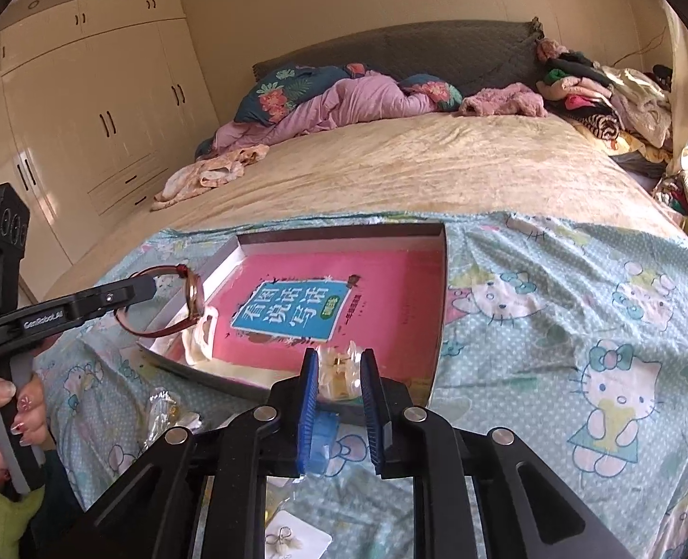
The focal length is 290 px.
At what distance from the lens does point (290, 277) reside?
360 mm

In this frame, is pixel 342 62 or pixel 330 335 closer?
pixel 330 335

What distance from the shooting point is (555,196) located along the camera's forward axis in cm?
39.2

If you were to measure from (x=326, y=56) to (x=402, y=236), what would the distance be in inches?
80.27

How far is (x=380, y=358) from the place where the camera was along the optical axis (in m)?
0.231

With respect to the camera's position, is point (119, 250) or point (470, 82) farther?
point (470, 82)

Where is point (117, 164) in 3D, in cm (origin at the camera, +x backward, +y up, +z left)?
(-162.1, 91.8, 176.7)

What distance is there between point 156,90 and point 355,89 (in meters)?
1.949

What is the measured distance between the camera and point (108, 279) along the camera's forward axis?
524 millimetres

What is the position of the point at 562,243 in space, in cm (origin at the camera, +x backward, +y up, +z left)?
(-27.9, 4.6, -26.6)

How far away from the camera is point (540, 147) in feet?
1.989

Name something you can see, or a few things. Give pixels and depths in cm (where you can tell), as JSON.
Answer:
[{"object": "blue packet", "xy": [325, 441], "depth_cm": 15.9}, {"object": "earring card", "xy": [294, 543]}]

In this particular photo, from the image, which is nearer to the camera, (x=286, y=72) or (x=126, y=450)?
(x=126, y=450)

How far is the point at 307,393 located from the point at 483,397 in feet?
0.502

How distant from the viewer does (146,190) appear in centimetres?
194.4

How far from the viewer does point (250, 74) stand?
6.740 feet

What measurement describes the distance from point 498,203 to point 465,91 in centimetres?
155.6

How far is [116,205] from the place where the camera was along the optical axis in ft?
5.556
